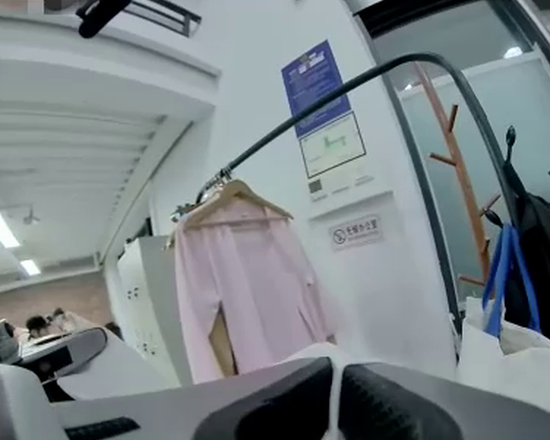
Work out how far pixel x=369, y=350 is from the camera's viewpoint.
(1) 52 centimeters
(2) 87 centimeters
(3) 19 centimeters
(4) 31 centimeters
2
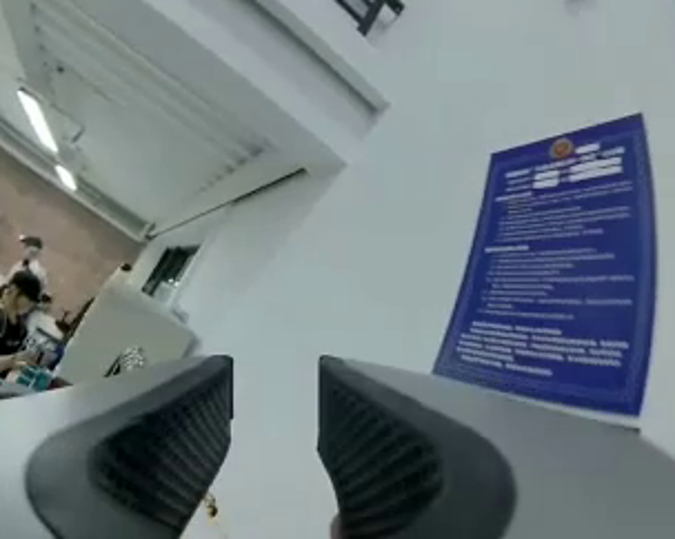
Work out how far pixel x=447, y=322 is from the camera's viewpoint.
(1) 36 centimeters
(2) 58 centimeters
2
